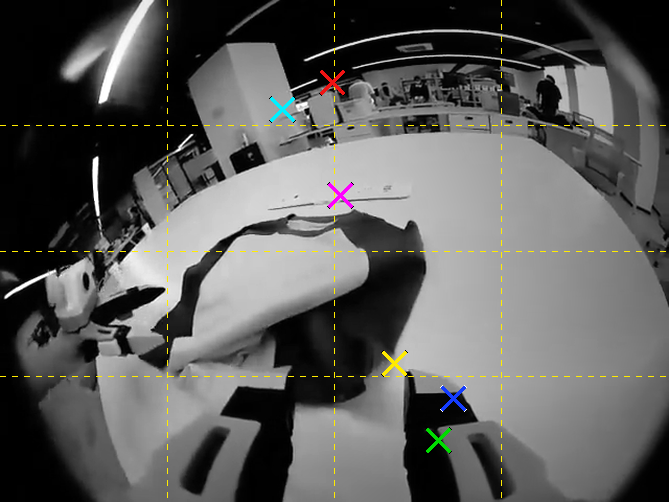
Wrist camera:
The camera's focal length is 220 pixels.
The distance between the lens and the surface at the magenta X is 1.3 ft.
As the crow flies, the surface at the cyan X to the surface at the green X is 11.2 ft.
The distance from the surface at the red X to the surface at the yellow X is 20.0 ft.
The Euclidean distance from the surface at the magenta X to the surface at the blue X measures 1.2 ft.
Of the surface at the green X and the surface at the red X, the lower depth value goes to the surface at the green X.
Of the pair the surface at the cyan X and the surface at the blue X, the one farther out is the surface at the cyan X.
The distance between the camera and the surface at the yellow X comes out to 0.5 ft.
